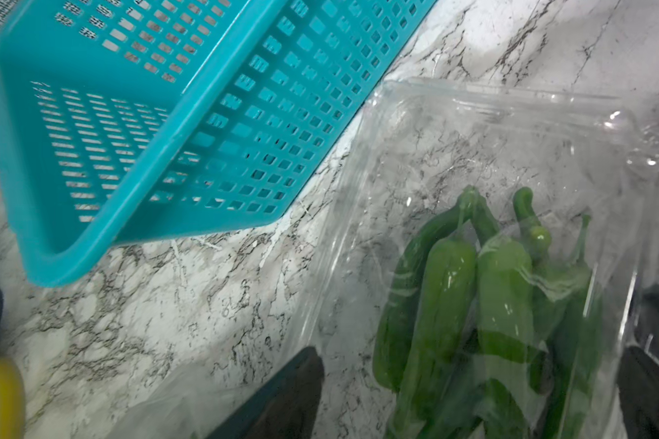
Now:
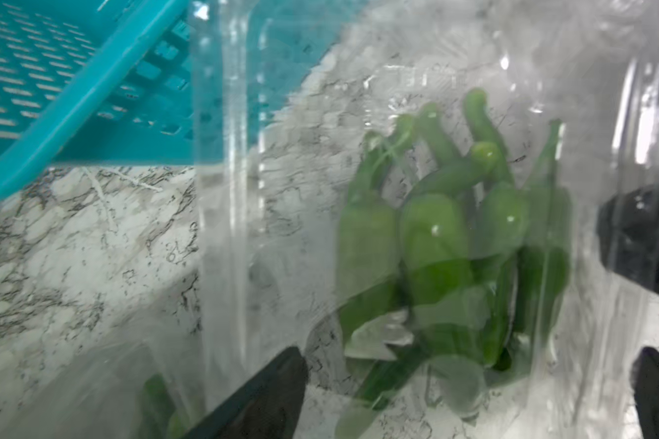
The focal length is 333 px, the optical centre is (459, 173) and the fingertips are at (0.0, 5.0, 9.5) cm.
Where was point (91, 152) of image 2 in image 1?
[148, 230]
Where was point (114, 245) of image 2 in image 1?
[184, 299]
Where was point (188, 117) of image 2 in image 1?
[230, 190]
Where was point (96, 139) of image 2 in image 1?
[153, 219]
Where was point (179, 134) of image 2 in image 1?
[222, 207]
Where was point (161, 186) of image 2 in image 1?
[221, 245]
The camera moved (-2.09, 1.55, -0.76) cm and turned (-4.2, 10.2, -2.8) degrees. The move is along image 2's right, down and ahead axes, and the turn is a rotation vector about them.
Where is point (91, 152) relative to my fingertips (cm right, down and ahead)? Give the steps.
Match in image 1: (148, 230)
Lens distortion: small
With the camera's turn undone = (148, 230) rotated by (4.2, -10.2, 2.8) degrees = (15, 195)
Parallax in x = 15 - 91 = -76 px
Pixels from centre = 15 - 459 = -444 px
Depth = (focal length * move right - pixels from centre * move ahead) / parallax = (333 * (-2.09) - (-444) * (-0.76)) / (-76) = (-695.97 - 337.44) / (-76) = -1033.41 / (-76) = 13.6 cm
Right of the camera = (x - centre x) * depth / focal length = (91 - 459) * 13.6 / 333 = -15.0 cm
Down from the camera = (y - centre y) * depth / focal length = (152 - 173) * 13.6 / 333 = -0.9 cm
From the fingertips = (right, down, depth) - fingertips = (-15.0, -0.9, 13.6) - (0.0, 5.0, 9.5) = (-15.0, -5.9, 4.1) cm
Would closing now pinch that exact spot? no
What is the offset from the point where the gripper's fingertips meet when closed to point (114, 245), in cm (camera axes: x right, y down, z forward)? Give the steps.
Match in image 1: (184, 299)
Lens distortion: small
With the camera's turn undone = (184, 299) rotated by (4.2, -10.2, 2.8) degrees = (69, 276)
Parallax in x = 69 - 114 = -45 px
Pixels from centre = 69 - 459 = -390 px
Depth = (focal length * move right - pixels from centre * move ahead) / parallax = (333 * (-2.09) - (-390) * (-0.76)) / (-45) = (-695.97 - 296.4) / (-45) = -992.37 / (-45) = 22.1 cm
Right of the camera ≈ -23.0 cm
Down from the camera ≈ 4.4 cm
From the fingertips = (right, down, depth) - fingertips = (-23.0, 4.4, 22.1) - (0.0, 5.0, 9.5) = (-23.0, -0.6, 12.6) cm
Would closing now pinch that exact spot? no
